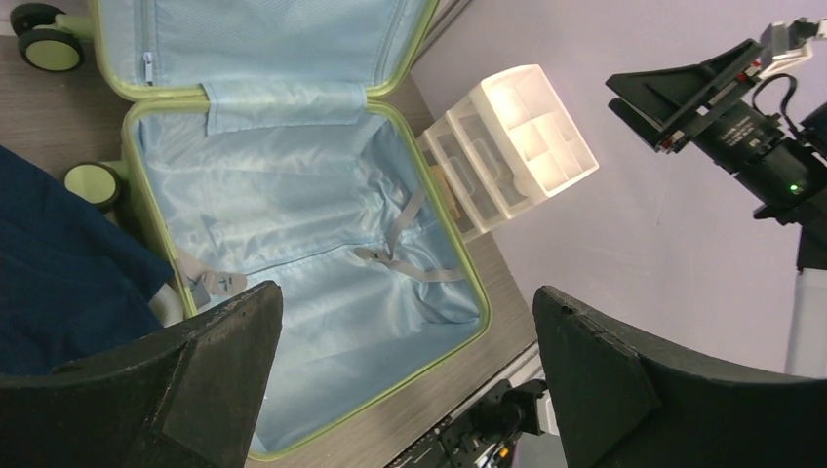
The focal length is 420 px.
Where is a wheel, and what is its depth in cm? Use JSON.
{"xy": [50, 48], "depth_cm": 45.6}
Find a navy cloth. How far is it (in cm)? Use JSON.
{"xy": [81, 277], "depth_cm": 38.1}
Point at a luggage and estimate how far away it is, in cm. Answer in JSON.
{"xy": [285, 194], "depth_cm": 66.3}
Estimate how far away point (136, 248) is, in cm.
39.9
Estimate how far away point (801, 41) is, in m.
0.39
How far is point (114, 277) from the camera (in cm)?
39.0
